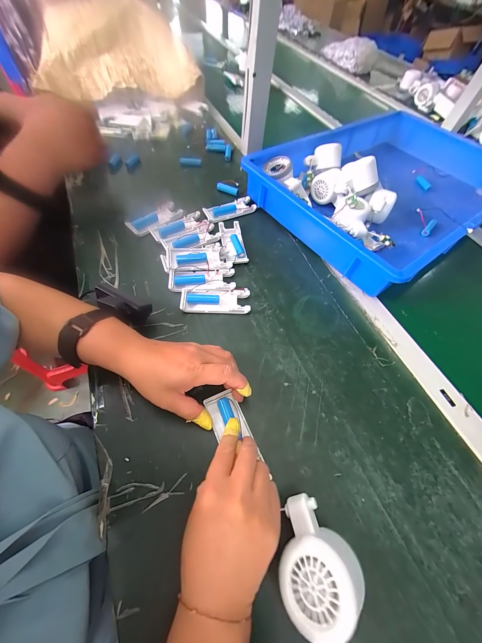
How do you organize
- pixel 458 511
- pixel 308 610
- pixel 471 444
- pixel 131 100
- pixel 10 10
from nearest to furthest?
pixel 308 610 → pixel 458 511 → pixel 471 444 → pixel 131 100 → pixel 10 10

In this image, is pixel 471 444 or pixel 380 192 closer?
pixel 471 444

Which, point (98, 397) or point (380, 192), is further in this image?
point (380, 192)

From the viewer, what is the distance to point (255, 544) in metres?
0.178

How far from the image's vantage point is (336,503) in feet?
0.828

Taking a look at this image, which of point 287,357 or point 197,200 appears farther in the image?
point 197,200

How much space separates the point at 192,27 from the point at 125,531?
7.630 ft

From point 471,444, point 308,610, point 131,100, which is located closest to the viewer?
point 308,610

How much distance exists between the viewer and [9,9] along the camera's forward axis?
1014 mm

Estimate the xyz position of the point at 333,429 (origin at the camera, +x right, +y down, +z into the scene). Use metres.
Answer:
(0.115, 0.134, 0.289)

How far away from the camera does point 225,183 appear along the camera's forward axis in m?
0.512

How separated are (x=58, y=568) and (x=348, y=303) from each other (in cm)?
44.5

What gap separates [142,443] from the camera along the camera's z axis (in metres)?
0.267

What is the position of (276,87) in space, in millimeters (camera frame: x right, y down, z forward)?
(124, -817, 818)

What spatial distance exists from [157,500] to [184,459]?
0.141 ft

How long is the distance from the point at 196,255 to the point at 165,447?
0.904 ft

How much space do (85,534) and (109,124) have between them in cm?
85.9

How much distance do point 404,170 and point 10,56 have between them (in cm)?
218.1

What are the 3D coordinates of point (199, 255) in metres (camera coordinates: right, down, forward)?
(-0.068, -0.107, 0.379)

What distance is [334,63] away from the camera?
40.39 inches

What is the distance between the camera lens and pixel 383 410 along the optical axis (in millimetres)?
304

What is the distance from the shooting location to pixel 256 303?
0.376 meters

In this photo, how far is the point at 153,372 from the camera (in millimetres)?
243
